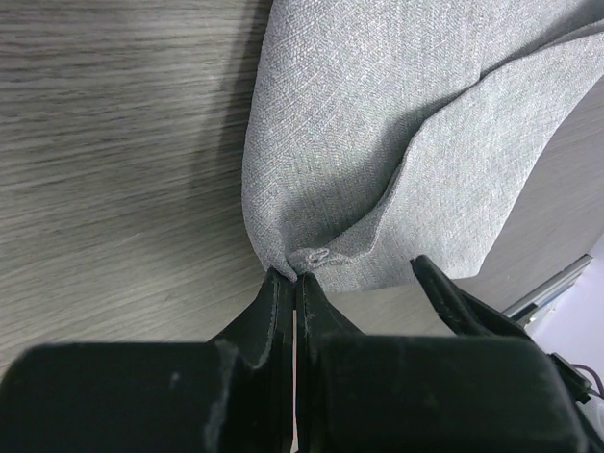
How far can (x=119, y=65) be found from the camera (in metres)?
0.101

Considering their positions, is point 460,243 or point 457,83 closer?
point 457,83

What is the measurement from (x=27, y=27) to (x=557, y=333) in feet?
3.341

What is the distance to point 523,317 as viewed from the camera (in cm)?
62.0

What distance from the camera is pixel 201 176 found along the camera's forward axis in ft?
0.446

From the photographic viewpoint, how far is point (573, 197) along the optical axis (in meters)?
0.430

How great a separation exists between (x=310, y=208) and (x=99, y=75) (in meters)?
0.092

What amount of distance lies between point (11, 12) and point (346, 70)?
101mm

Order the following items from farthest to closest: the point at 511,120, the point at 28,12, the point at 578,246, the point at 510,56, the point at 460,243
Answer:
the point at 578,246
the point at 460,243
the point at 511,120
the point at 510,56
the point at 28,12

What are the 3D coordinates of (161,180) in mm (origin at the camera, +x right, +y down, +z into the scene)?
(-48, -16, 128)

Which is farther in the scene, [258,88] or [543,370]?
[258,88]

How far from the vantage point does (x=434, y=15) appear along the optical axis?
150mm

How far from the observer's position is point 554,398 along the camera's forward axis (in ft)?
0.101

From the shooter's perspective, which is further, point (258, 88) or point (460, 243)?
point (460, 243)

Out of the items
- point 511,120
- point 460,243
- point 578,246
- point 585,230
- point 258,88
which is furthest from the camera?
point 578,246

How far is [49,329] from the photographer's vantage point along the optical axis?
0.136 metres

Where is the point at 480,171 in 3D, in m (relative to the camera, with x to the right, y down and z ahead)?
(0.110, -0.034, 0.232)

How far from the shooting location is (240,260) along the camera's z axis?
6.82 inches

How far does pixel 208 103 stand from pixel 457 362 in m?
0.111

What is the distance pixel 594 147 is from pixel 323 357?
44.8 cm

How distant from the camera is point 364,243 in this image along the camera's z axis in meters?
0.174

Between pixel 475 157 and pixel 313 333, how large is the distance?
18.6 centimetres

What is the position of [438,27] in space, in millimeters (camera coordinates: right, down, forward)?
(56, -82, 155)
